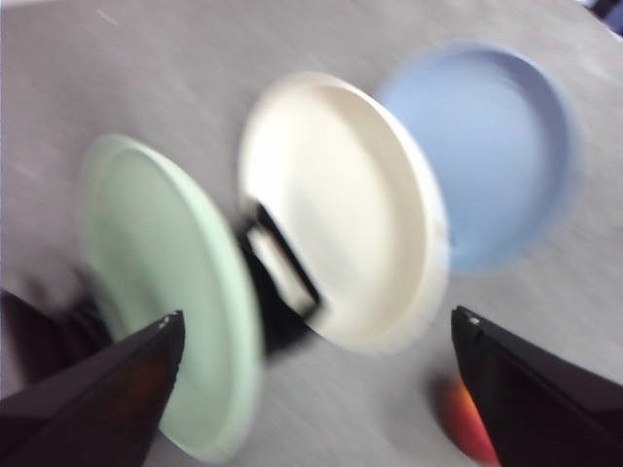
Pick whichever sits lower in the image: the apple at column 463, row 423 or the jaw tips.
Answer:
the apple at column 463, row 423
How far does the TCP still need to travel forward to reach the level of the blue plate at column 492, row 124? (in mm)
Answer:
292
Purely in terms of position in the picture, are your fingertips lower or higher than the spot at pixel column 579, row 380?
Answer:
higher
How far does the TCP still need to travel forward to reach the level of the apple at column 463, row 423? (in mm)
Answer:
166
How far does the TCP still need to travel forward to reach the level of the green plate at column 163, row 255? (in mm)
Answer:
148
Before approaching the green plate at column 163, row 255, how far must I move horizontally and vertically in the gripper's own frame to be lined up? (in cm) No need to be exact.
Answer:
left by 10, down by 4
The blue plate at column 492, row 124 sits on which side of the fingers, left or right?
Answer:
right
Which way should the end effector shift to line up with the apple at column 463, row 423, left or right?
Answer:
right
